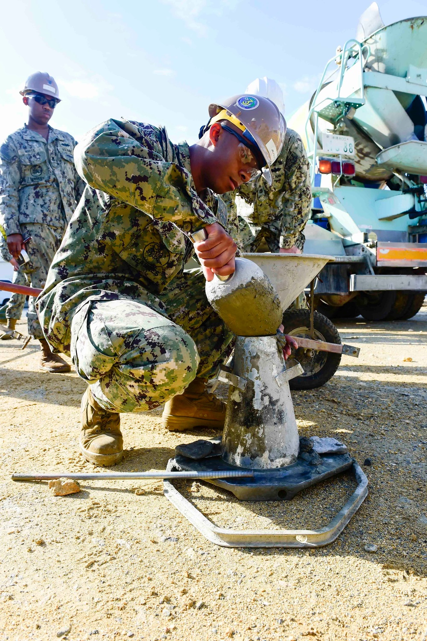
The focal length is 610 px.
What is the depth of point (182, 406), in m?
1.81
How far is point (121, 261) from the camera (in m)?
1.62
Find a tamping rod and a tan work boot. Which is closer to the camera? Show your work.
Tamping rod: pixel (133, 476), depth: about 142.0 cm
Tan work boot: pixel (100, 432), depth: about 161.6 cm
Depths: 142.0 < 161.6
Answer: tamping rod
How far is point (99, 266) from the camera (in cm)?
159.9
